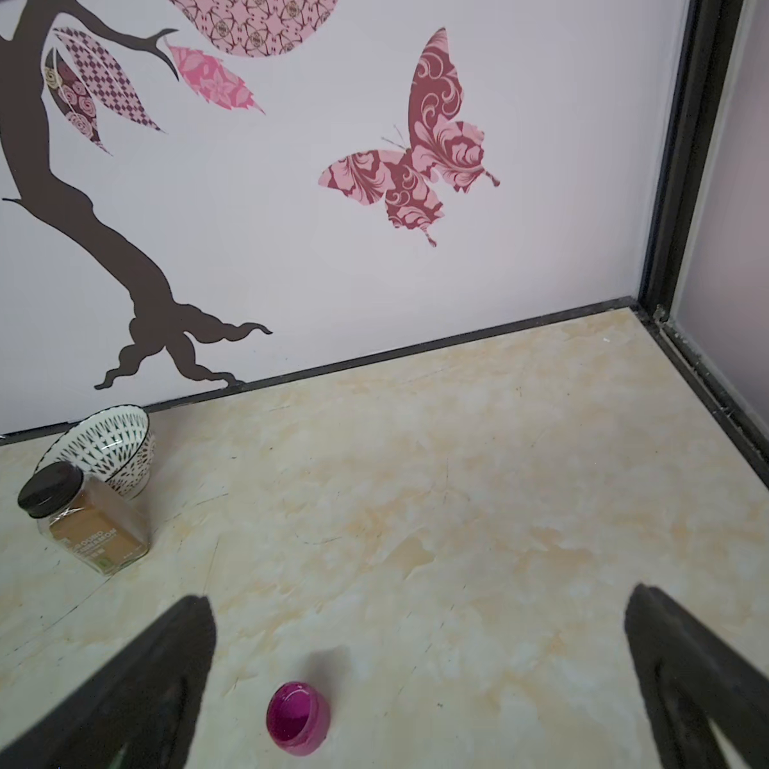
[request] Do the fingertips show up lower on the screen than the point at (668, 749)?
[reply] Nope.
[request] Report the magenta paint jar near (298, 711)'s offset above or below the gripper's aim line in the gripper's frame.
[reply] Down by 22.3 centimetres.
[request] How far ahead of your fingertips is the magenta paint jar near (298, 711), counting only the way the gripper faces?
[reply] Around 9.5 centimetres.
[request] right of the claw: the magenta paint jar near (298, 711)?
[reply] Nope.
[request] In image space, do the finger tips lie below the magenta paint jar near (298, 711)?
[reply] Nope.
